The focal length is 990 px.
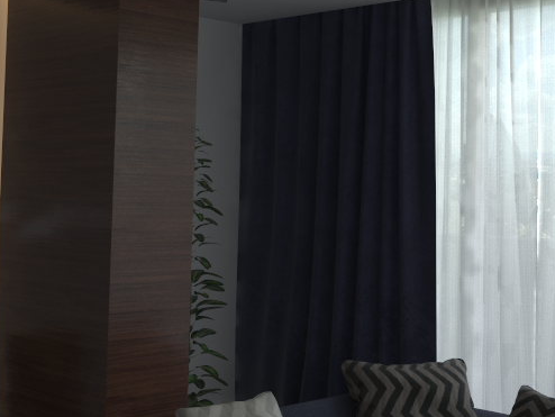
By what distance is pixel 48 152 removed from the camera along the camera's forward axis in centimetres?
501

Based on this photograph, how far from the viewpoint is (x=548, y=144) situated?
15.8 ft

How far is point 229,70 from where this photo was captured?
637cm

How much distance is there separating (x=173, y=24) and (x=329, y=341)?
2.17 metres

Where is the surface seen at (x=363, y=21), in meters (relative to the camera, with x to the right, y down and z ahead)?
(0.50, -1.08, 5.66)

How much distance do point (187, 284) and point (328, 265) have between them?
1.24 meters

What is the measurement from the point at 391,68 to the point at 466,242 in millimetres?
1079

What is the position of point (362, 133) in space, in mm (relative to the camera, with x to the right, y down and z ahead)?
(491, -436, 5712)

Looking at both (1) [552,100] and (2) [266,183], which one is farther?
(2) [266,183]

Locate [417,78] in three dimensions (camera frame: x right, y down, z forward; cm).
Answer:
(77, -72, 541)

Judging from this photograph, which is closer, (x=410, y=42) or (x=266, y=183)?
(x=410, y=42)

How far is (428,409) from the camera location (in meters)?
4.24

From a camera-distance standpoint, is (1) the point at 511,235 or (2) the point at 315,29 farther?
(2) the point at 315,29

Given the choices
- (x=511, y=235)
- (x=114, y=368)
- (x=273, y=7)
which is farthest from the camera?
(x=273, y=7)

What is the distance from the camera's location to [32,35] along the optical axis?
5.15 meters

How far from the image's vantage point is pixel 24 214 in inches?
204

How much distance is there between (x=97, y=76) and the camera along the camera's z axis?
470 cm

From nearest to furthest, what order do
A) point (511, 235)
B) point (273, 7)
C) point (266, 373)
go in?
point (511, 235)
point (273, 7)
point (266, 373)

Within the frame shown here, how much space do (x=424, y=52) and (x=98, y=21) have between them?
175cm

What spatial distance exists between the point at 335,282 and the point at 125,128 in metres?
1.72

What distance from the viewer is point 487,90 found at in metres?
5.09

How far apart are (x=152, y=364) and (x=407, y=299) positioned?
1.45 metres

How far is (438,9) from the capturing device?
532cm
